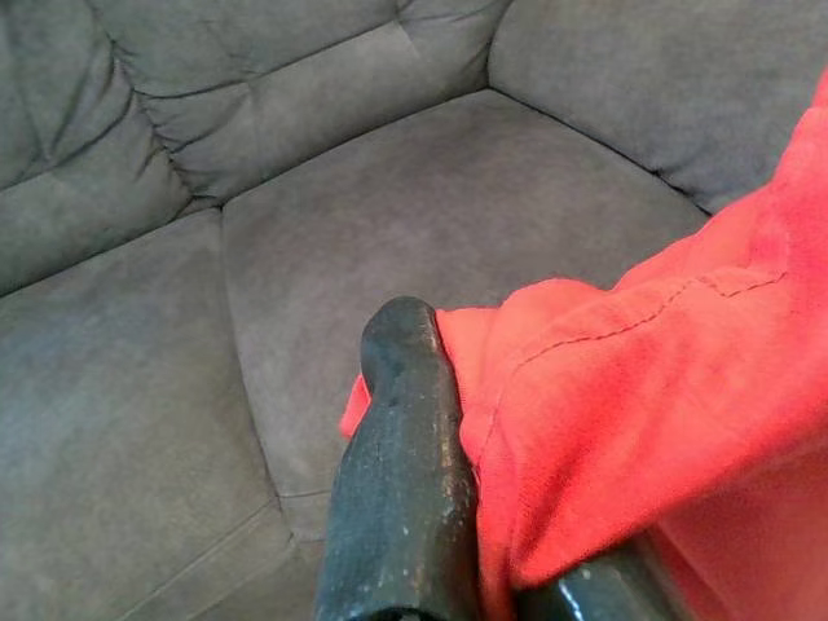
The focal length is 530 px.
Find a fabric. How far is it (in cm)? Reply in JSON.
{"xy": [458, 203], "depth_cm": 55.7}
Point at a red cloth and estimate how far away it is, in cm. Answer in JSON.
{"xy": [656, 404], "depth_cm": 5.5}
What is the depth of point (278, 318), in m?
0.529
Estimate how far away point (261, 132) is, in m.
0.728
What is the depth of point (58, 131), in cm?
67.5
